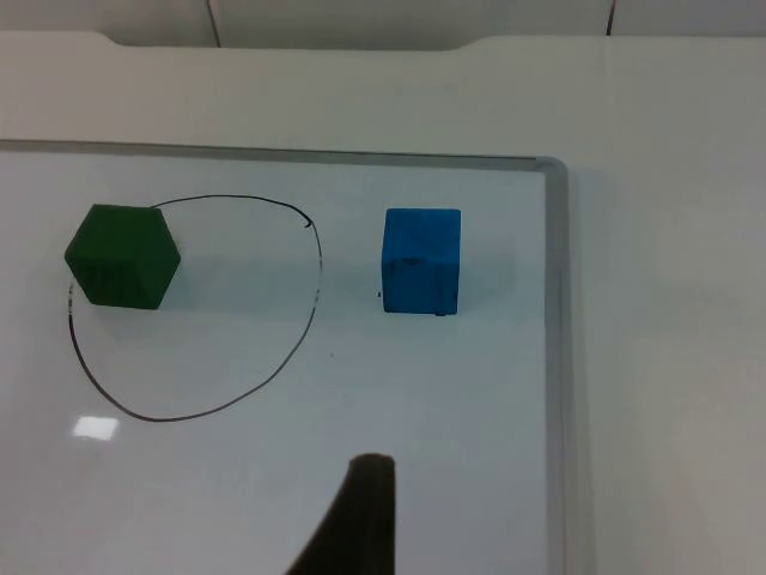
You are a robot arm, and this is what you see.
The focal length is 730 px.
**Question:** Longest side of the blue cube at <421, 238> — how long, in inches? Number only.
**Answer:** 2.6

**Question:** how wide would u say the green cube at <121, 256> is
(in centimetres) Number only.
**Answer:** 7.3

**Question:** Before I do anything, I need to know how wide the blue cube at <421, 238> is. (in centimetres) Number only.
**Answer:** 4.6

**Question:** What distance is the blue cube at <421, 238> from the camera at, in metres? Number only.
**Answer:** 0.448

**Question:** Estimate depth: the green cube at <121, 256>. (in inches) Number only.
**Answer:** 18.0

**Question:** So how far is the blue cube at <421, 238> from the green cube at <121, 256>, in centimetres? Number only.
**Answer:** 18.8

